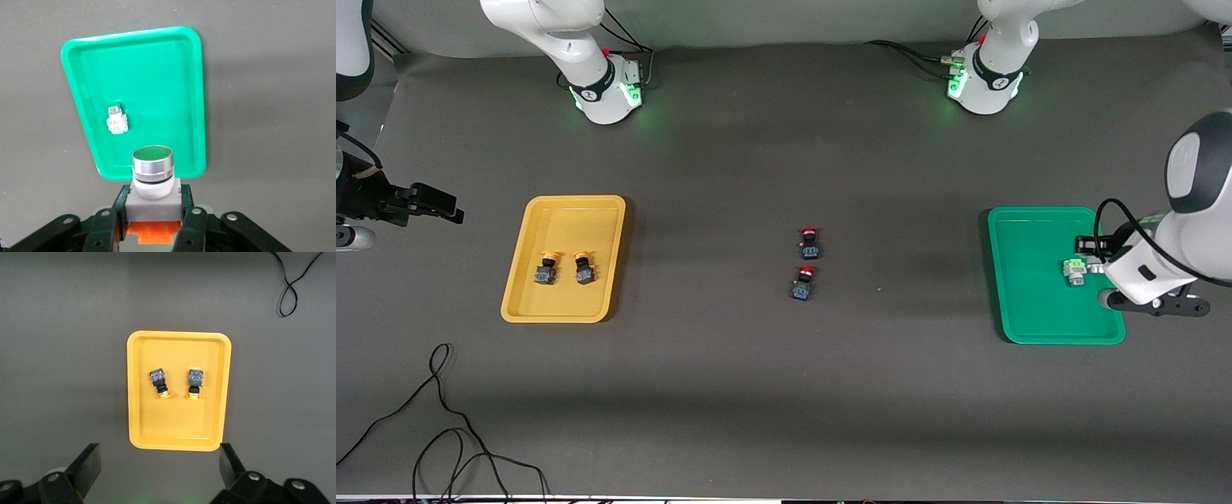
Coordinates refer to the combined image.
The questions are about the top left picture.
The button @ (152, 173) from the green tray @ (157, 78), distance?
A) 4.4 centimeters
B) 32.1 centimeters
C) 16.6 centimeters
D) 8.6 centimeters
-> B) 32.1 centimeters
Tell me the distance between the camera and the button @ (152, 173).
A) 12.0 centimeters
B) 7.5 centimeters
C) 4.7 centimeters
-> A) 12.0 centimeters
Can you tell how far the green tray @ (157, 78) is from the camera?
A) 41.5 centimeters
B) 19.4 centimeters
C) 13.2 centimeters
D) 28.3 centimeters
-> A) 41.5 centimeters
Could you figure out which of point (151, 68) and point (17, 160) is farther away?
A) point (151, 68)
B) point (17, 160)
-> B) point (17, 160)
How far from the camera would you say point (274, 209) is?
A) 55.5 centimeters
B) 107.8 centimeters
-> A) 55.5 centimeters
